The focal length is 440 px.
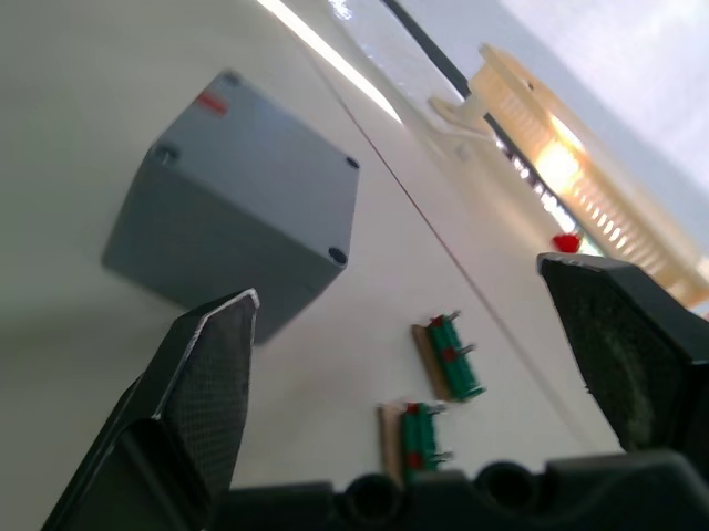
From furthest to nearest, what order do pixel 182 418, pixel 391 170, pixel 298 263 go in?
pixel 391 170 > pixel 298 263 > pixel 182 418

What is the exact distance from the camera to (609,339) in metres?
0.074

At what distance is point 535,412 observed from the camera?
245 mm

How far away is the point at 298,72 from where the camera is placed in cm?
33.8

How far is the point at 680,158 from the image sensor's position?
690 mm

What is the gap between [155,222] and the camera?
0.123 m

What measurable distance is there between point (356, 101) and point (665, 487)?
0.375 meters

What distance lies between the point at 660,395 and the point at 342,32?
51.2 centimetres

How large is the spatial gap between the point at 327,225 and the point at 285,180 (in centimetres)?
1.9

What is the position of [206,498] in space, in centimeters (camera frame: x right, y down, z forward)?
(-2.3, 3.6, 6.6)

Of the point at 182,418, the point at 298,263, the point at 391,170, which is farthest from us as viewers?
the point at 391,170

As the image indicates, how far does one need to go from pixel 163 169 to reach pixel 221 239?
0.083 feet

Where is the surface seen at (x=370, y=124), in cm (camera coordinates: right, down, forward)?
(1.4, -11.7, 36.8)

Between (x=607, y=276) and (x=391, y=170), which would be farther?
(x=391, y=170)

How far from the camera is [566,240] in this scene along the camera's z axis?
0.465 m

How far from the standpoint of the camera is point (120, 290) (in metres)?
0.138

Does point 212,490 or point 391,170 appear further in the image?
point 391,170

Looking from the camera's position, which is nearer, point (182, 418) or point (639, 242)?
point (182, 418)

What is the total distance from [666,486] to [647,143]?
83.4 centimetres

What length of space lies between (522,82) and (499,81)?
0.082 feet

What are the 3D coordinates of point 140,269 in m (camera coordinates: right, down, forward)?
(-0.068, 0.002, 0.137)

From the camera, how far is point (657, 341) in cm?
6.2

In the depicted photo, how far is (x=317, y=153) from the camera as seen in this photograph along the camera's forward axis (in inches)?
6.29
